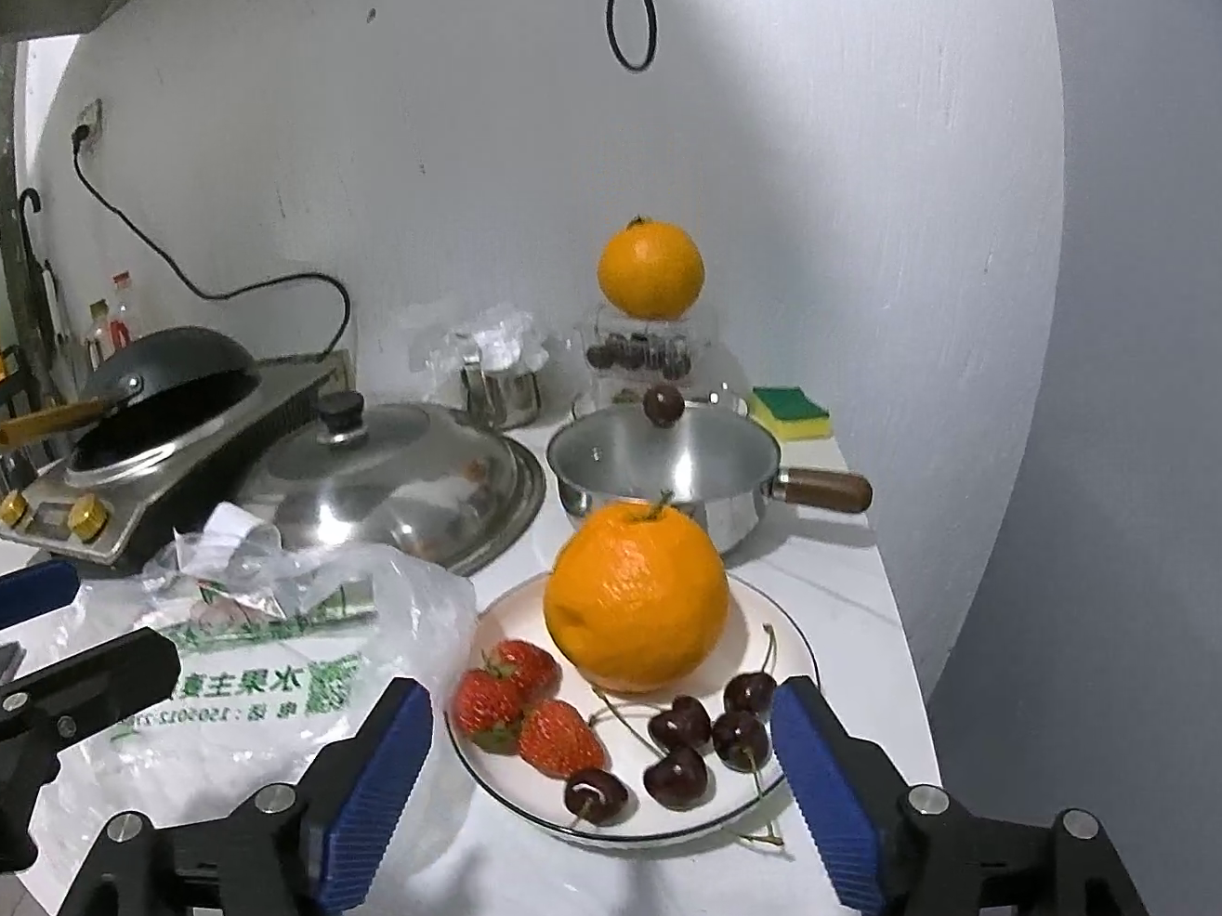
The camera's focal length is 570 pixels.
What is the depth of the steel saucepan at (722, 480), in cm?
41.3
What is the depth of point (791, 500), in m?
0.38
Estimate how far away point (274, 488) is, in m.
0.40
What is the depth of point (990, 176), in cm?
43.2
